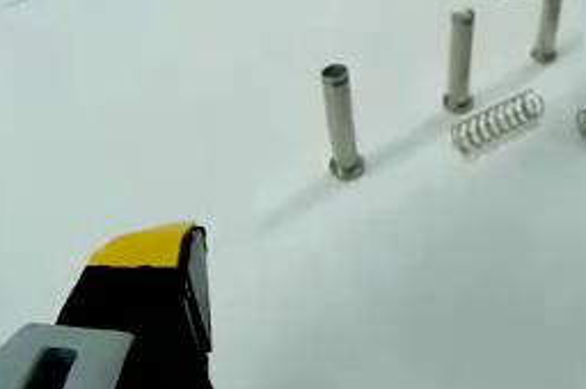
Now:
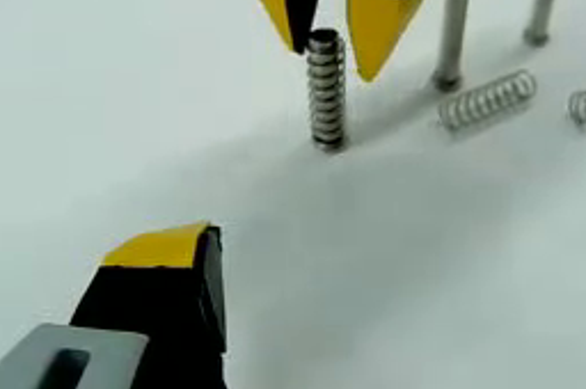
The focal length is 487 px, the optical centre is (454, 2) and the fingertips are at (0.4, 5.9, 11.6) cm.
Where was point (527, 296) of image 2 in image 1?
[541, 310]
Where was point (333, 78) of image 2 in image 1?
[346, 106]
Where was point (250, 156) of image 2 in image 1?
[267, 186]
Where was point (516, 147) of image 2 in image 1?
[526, 164]
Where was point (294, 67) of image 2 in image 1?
[309, 96]
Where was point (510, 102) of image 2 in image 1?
[520, 121]
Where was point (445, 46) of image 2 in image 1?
[454, 71]
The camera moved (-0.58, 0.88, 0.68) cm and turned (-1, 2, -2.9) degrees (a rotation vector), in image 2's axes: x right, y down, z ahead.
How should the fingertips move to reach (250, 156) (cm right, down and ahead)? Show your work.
In image 1: (267, 186)
Lens distortion: too large to triangulate
Depth ≈ 19.8 cm
Right of the camera ≈ -9.2 cm
Down from the camera ≈ 7.0 cm
Offset = (right, down, depth) - fingertips = (-9.2, 7.0, 19.8) - (0.4, 5.9, 11.6) = (-9.6, 1.1, 8.2) cm
Would the fingertips close on that exact spot? no
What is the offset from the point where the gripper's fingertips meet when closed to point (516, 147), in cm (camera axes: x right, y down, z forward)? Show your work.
In image 1: (526, 164)
Lens distortion: too large to triangulate
Depth ≈ 22.6 cm
Right of the camera ≈ 3.0 cm
Down from the camera ≈ 7.0 cm
Offset = (right, down, depth) - fingertips = (3.0, 7.0, 22.6) - (0.4, 5.9, 11.6) = (2.6, 1.1, 11.0) cm
Would the fingertips close on that exact spot? no
